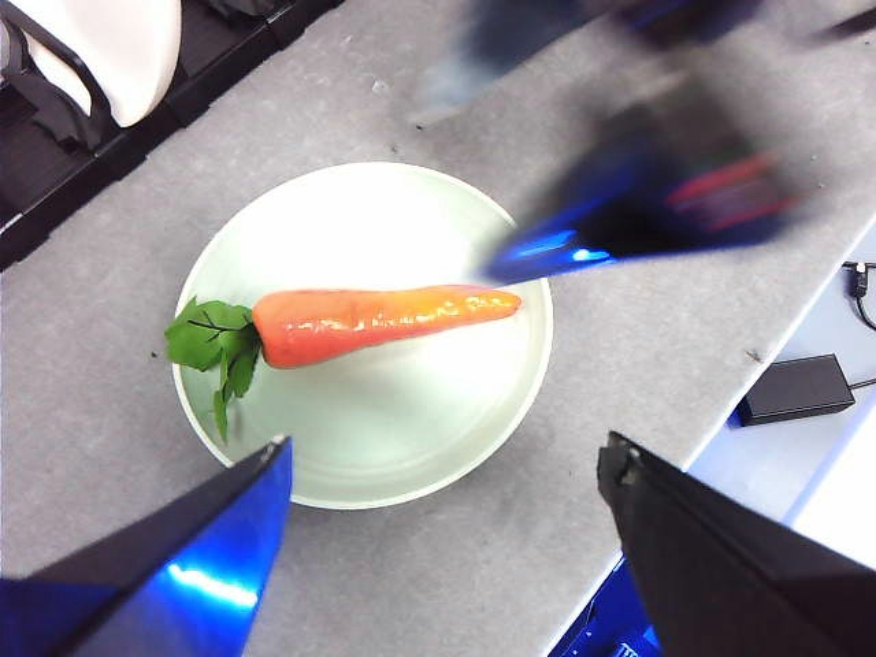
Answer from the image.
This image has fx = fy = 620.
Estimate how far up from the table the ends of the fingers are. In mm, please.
188 mm

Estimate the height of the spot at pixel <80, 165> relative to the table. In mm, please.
19 mm

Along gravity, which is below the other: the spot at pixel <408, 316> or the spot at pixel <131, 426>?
the spot at pixel <131, 426>

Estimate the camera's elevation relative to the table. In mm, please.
320 mm

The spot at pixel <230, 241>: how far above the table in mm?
20 mm

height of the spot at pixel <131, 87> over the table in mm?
40 mm

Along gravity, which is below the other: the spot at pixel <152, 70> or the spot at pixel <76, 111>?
the spot at pixel <76, 111>

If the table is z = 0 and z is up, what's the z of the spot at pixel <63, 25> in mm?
58 mm

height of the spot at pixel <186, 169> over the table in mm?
0 mm

